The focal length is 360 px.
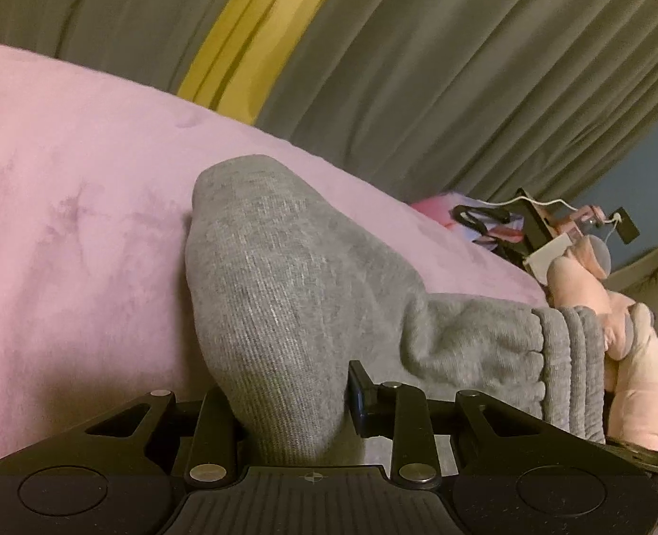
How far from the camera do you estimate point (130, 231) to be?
0.670 ft

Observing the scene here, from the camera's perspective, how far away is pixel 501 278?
1.839ft

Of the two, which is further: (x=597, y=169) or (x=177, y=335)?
(x=597, y=169)

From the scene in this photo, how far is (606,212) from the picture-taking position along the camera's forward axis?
1269 millimetres

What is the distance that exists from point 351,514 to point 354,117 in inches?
43.85

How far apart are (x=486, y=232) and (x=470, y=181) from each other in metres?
0.40

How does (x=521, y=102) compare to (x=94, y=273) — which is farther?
(x=521, y=102)

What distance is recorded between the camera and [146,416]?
7.3 centimetres

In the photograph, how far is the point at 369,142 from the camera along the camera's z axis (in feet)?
3.64

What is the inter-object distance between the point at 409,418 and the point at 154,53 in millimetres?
1026

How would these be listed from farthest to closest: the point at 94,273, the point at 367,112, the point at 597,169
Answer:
the point at 597,169, the point at 367,112, the point at 94,273

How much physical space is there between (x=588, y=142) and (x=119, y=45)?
172.9 cm

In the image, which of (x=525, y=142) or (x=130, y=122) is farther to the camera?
(x=525, y=142)

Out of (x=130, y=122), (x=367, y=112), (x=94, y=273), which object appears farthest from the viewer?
(x=367, y=112)

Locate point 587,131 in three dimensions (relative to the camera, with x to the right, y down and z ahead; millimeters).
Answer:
(1076, -571, 1098)

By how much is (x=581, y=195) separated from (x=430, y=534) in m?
1.88

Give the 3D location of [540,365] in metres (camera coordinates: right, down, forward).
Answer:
(0.134, 0.060, 0.188)

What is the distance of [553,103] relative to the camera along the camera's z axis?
1016 millimetres

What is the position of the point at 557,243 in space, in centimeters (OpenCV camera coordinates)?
(85.1, -9.8, 112.1)

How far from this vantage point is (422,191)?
132.1 cm

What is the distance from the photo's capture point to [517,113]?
3.502ft

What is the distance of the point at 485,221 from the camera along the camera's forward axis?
3.254ft

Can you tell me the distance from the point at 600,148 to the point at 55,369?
1.79 metres
